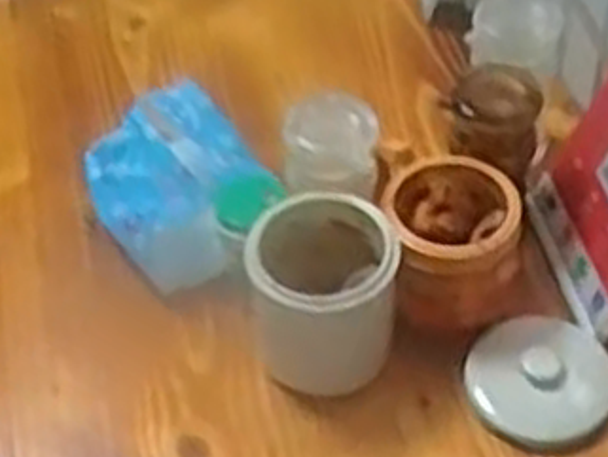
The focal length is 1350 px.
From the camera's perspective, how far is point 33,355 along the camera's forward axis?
0.851 meters

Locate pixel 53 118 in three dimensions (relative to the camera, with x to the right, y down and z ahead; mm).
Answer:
(-182, -80, 978)

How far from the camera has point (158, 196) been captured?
859mm

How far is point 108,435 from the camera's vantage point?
811 mm

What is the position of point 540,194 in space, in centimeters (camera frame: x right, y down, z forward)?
(15.4, -2.2, 88.5)

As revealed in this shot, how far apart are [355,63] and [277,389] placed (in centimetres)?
29.4

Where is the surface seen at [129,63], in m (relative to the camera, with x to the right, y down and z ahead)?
(-0.132, -0.124, 1.015)

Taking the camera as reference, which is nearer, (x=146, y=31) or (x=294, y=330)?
(x=294, y=330)

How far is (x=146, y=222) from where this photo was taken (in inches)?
33.39

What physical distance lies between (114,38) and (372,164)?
31.4 cm

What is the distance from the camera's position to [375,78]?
3.234ft

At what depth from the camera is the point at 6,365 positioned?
84.7cm

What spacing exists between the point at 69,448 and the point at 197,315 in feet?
0.388

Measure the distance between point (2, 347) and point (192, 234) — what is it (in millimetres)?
142

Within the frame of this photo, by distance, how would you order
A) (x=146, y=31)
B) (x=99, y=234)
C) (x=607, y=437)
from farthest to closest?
(x=146, y=31)
(x=99, y=234)
(x=607, y=437)

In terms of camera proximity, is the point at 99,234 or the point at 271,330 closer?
the point at 271,330

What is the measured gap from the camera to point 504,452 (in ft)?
2.585

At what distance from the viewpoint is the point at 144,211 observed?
2.804 ft

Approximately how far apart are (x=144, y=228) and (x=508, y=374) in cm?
24.3

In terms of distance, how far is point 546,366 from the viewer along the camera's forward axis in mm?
801

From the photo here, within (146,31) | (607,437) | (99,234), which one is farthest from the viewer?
(146,31)

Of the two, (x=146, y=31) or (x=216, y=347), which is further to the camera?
(x=146, y=31)

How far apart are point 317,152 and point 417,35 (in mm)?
259
